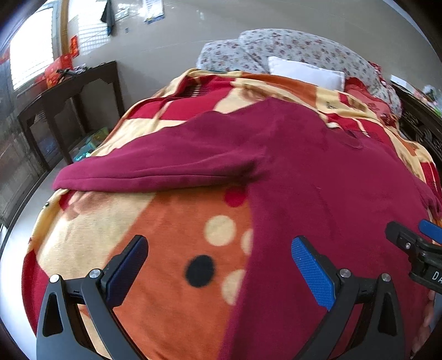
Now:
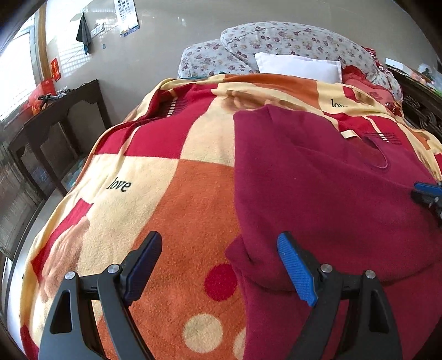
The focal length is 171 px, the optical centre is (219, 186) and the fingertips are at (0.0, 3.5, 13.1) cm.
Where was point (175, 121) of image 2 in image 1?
[201, 100]
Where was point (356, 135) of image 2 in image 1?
[340, 127]
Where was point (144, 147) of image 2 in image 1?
[177, 115]
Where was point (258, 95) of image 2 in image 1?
[267, 90]
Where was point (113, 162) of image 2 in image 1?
[148, 124]
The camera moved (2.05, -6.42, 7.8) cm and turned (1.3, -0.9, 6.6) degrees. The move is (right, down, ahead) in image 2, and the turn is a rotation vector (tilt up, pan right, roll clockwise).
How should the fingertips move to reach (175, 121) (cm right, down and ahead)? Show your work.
In image 1: (201, 100)
Lens distortion: too large to triangulate
Depth ≈ 24.8 cm
Right of the camera ≈ -7.1 cm
Down from the camera ≈ -10.3 cm
Offset = (right, down, depth) − fingertips = (-7.1, -10.3, 24.8) − (0.0, 3.5, 13.1) = (-7.1, -13.8, 11.7) cm
Would closing now pinch that exact spot? no
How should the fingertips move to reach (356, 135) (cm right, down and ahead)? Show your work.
In image 1: (340, 127)
Lens distortion: too large to triangulate
Depth ≈ 19.9 cm
Right of the camera ≈ 21.9 cm
Down from the camera ≈ -8.3 cm
Offset = (right, down, depth) − fingertips = (21.9, -8.3, 19.9) − (0.0, 3.5, 13.1) = (21.9, -11.8, 6.8) cm
Would closing now pinch that exact spot? no
